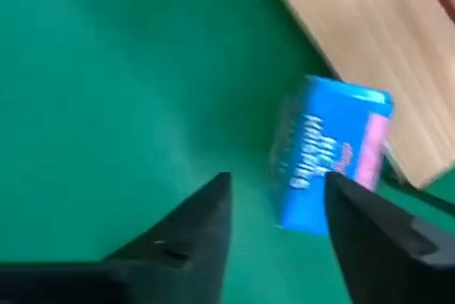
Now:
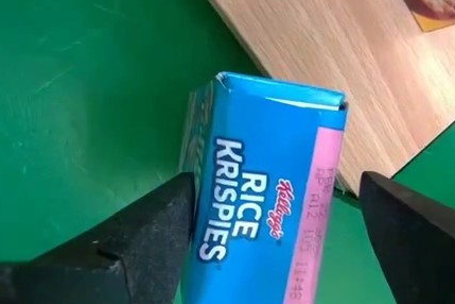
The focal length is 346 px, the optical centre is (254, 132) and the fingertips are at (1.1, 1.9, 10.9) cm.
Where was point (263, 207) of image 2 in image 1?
[333, 159]
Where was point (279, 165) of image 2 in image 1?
[344, 134]
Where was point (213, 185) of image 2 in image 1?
[301, 142]
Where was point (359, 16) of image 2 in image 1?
[419, 42]
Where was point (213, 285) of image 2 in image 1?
[298, 204]
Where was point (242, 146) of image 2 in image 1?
[321, 120]
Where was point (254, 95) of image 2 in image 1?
[330, 90]
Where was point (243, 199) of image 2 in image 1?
[320, 152]
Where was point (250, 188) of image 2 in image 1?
[325, 146]
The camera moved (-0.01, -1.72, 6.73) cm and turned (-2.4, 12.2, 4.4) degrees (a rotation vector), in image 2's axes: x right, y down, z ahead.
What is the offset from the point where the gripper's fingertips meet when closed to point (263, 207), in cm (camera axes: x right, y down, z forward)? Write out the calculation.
Match in image 1: (333, 159)
Lens distortion: small
Without the rotation = (333, 159) rotated by (2.4, -12.2, -4.4) degrees = (259, 141)
Disparity in y = 141 - 207 = -66 px
Pixels from centre = 141 - 132 = 9 px
Depth = (focal length · move down - pixels from centre · move ahead) / disparity = (346 · (-1.72) - 9 · 6.73) / (-66) = (-595.12 - 60.57) / (-66) = -655.69 / (-66) = 9.9 cm
Right of the camera = (x - centre x) · depth / focal length = (263 - 254) · 9.9 / 346 = 0.3 cm
Down from the camera = (y - centre y) · depth / focal length = (207 - 132) · 9.9 / 346 = 2.1 cm
Offset = (right, down, depth) - fingertips = (0.3, 2.1, 9.9) - (1.1, 1.9, 10.9) = (-0.8, 0.2, -1.0) cm
Would closing now pinch that exact spot? yes
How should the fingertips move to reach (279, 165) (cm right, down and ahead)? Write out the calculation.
Match in image 1: (344, 134)
Lens distortion: small
Without the rotation = (344, 134) rotated by (2.4, -12.2, -4.4) degrees = (268, 116)
Disparity in y = 116 - 165 = -49 px
Pixels from centre = 116 - 132 = -16 px
Depth = (focal length · move down - pixels from centre · move ahead) / disparity = (346 · (-1.72) - (-16) · 6.73) / (-49) = (-595.12 - (-107.68)) / (-49) = -487.44 / (-49) = 9.9 cm
Right of the camera = (x - centre x) · depth / focal length = (279 - 254) · 9.9 / 346 = 0.7 cm
Down from the camera = (y - centre y) · depth / focal length = (165 - 132) · 9.9 / 346 = 0.9 cm
Offset = (right, down, depth) - fingertips = (0.7, 0.9, 9.9) - (1.1, 1.9, 10.9) = (-0.4, -1.0, -1.0) cm
Would closing now pinch that exact spot? maybe
